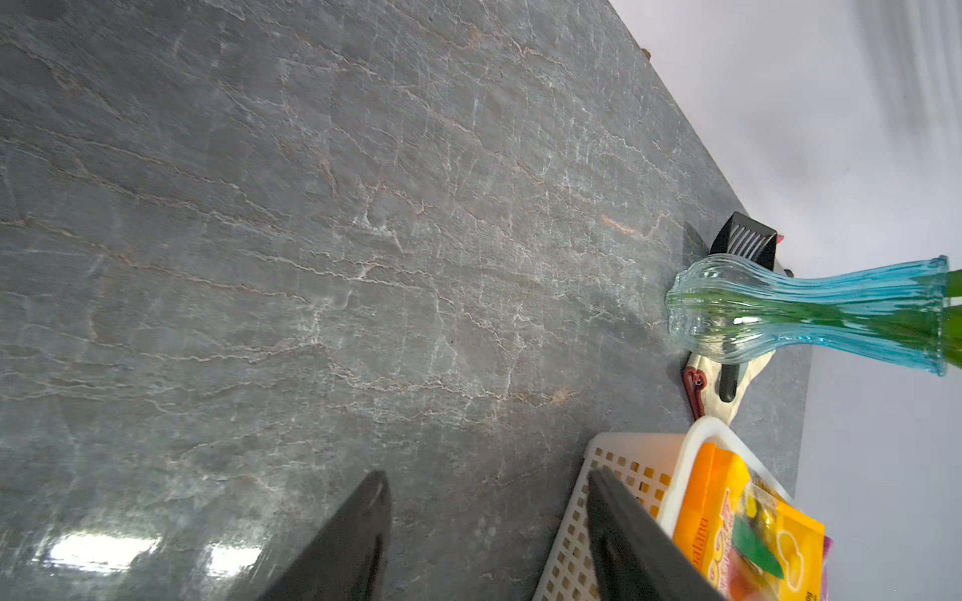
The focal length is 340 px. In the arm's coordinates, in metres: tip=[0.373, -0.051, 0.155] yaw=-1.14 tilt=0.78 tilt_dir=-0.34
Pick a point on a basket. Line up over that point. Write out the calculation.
Basket: at (631, 447)
Going straight down, the gripper lands at: (358, 394)
Gap right in the picture: about 0.196 m
Gap up in the picture: about -0.053 m
Picture right, in the arm's axes = (cos(yaw), sin(yaw)) = (cos(-1.14), sin(-1.14)) = (0.418, -0.909)
Picture up, in the arm's axes = (-sin(yaw), cos(yaw)) = (0.909, 0.418)
Move = gap right * picture right + gap up * picture up = 0.196 * (0.418, -0.909) + (-0.053) * (0.909, 0.418) = (0.034, -0.200) m
Target = tip + move = (0.373, -0.051) + (0.034, -0.200) = (0.407, -0.251) m
Distance to move = sqrt(0.034^2 + (-0.200)^2) = 0.203 m
Lined up before the move (within 0.02 m)? 0.203 >= 0.02, so no
